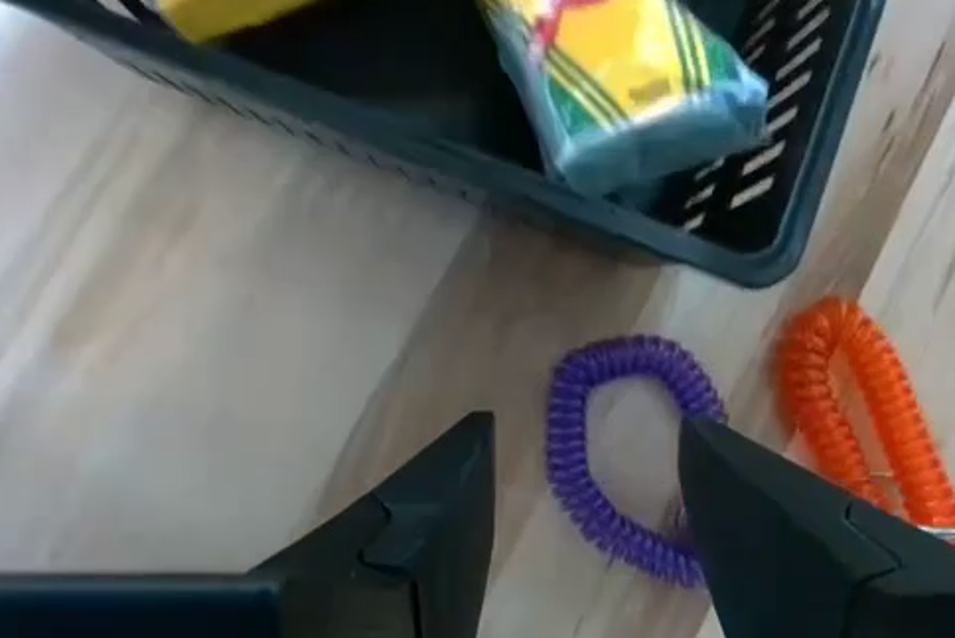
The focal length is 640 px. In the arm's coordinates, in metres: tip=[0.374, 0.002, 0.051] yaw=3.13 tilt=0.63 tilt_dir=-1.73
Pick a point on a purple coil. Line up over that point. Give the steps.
Purple coil: at (626, 356)
Going straight down, the gripper lands at: (561, 463)
Gap right in the picture ≈ 0.014 m
Gap up in the picture ≈ 0.023 m
Picture right, in the arm's axes = (cos(yaw), sin(yaw)) = (cos(3.13), sin(3.13)) = (-1.000, 0.012)
Picture up, in the arm's axes = (-sin(yaw), cos(yaw)) = (-0.012, -1.000)
Move = gap right · picture right + gap up · picture up = 0.014 · (-1.000, 0.012) + 0.023 · (-0.012, -1.000) = (-0.014, -0.023) m
New position = tip + move = (0.374, 0.002) + (-0.014, -0.023) = (0.360, -0.021) m
Length of the move = √((-0.014)² + (-0.023)²) = 0.027 m
Already lined up (within 0.02 m)? 0.027 ≥ 0.02, so no
